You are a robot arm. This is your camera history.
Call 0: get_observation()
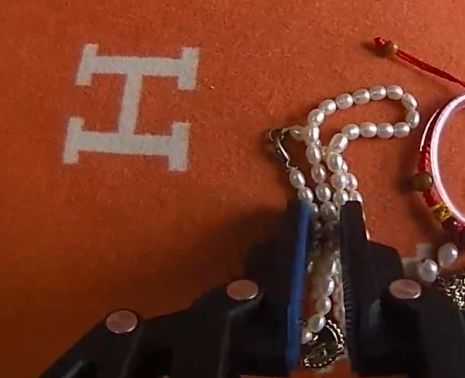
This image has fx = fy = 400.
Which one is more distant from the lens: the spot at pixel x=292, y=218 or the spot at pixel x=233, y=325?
the spot at pixel x=292, y=218
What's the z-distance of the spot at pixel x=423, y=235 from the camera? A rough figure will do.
13cm
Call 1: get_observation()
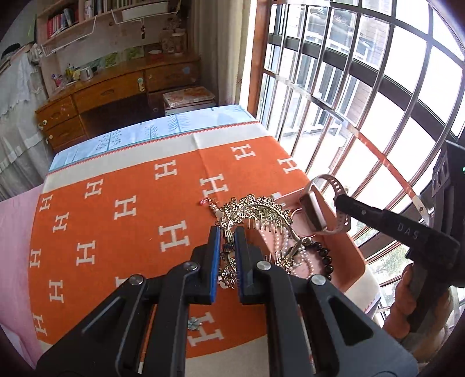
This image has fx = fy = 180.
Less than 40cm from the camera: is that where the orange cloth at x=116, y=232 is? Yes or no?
yes
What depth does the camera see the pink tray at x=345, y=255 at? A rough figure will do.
22cm
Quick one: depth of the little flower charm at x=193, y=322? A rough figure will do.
17cm
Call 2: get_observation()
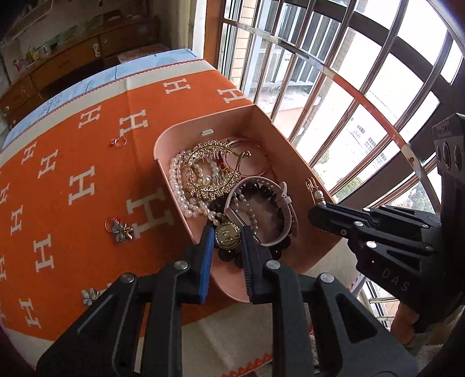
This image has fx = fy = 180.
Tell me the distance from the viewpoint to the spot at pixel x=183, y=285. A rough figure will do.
7cm
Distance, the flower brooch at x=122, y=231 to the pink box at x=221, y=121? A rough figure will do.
16cm
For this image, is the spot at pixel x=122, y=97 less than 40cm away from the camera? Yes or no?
yes
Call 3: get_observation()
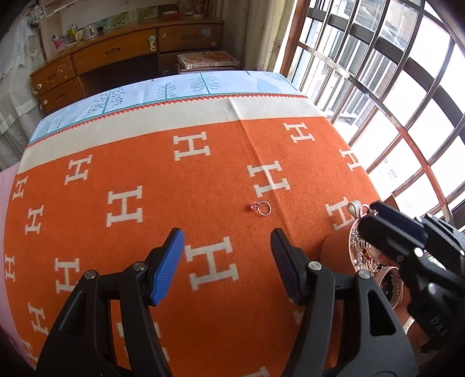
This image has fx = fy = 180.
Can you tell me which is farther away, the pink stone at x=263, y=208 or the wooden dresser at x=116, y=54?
the wooden dresser
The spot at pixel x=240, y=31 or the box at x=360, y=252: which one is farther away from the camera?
the spot at pixel x=240, y=31
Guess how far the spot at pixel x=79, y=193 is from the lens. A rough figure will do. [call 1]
30cm
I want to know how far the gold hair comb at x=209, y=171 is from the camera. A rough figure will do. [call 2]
20cm
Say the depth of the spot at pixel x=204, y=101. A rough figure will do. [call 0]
14cm
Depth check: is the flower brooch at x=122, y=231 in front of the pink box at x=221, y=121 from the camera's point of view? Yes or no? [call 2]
yes
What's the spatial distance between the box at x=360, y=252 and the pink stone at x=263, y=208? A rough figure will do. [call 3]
14cm
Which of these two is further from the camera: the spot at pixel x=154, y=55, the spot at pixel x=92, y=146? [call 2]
the spot at pixel x=154, y=55
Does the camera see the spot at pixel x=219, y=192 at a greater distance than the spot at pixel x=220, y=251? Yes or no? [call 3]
yes
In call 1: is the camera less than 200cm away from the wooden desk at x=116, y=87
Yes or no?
yes
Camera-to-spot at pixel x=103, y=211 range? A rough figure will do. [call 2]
16cm
